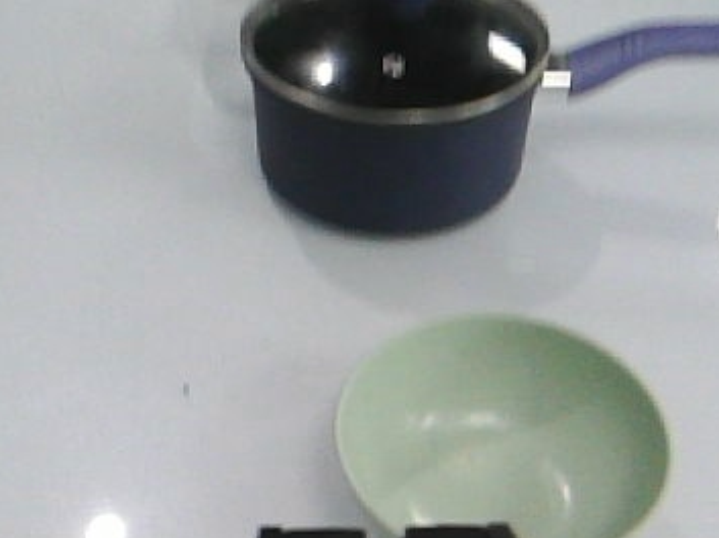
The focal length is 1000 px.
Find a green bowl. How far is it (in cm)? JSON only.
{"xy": [479, 420], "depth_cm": 47.6}
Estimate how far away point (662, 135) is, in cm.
65.0
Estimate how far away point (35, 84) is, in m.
0.671
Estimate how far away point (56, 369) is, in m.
0.497
